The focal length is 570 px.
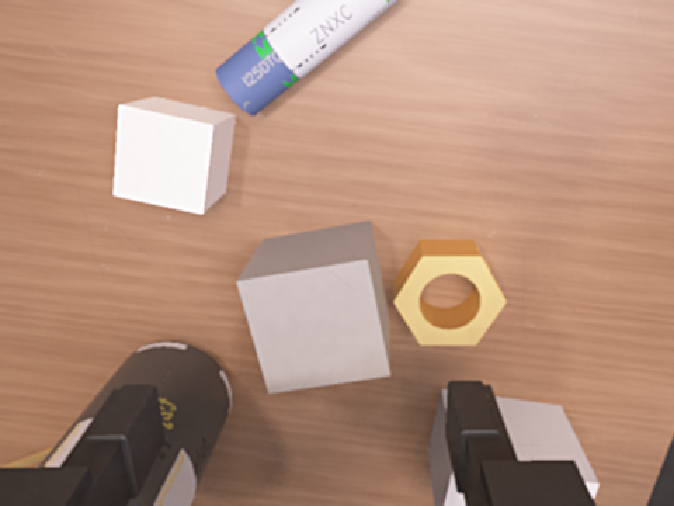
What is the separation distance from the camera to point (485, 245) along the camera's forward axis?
23.5 centimetres

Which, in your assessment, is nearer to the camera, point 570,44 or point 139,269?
point 570,44

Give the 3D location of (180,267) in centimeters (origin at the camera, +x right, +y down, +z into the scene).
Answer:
(-6.7, 0.6, 24.9)

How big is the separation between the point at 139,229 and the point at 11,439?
13.3 cm

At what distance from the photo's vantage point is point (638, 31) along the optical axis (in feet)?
0.66

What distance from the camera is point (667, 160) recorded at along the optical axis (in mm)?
217

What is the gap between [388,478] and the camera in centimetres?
28.0

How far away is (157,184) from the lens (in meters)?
0.20

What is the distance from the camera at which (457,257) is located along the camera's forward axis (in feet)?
0.71

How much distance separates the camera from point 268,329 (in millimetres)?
204

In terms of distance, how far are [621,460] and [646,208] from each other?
0.410ft

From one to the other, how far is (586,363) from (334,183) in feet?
0.45

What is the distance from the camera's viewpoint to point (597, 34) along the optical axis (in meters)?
0.20

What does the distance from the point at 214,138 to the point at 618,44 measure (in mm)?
151

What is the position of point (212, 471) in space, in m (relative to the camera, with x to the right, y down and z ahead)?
(-0.061, 0.108, 0.286)
